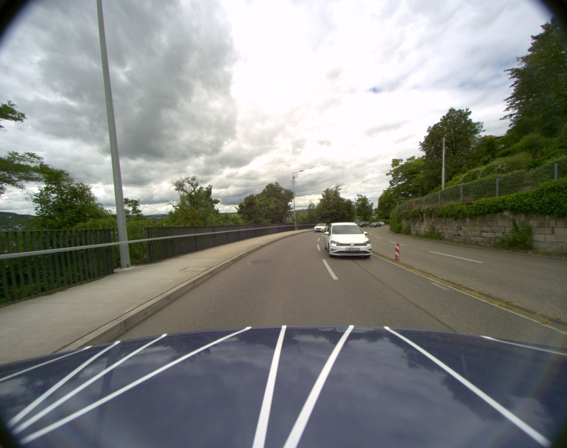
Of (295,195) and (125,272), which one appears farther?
(295,195)

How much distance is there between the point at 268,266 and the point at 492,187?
13349 mm

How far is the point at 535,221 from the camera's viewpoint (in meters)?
8.65

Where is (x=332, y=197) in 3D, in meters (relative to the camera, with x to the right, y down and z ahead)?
(12.95, -7.84, 54.28)

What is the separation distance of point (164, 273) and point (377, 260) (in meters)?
8.18

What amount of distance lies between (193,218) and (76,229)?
841 centimetres

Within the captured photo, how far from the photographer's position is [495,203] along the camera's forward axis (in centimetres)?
1020

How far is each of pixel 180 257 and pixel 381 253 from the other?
10.0 m

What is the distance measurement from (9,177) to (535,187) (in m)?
21.9

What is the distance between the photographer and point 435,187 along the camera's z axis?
2564 cm

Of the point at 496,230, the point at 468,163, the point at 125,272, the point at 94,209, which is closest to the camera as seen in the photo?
the point at 125,272

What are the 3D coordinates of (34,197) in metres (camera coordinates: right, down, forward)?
(-8.93, -1.02, 7.12)

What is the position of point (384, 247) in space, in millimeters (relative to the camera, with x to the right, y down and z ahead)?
(6743, 1433, 13402)

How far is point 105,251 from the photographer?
5.29m

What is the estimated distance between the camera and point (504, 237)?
9759mm

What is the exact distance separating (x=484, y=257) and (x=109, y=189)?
14.9 m

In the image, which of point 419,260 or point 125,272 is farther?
point 419,260

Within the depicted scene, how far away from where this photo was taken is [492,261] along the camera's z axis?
817 centimetres

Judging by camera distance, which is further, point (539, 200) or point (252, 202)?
point (252, 202)

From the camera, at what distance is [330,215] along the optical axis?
54523 mm

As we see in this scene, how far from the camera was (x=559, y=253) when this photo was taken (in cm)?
785

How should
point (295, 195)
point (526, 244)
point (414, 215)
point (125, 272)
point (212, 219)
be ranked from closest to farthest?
point (125, 272), point (526, 244), point (212, 219), point (414, 215), point (295, 195)

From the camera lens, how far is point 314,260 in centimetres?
900
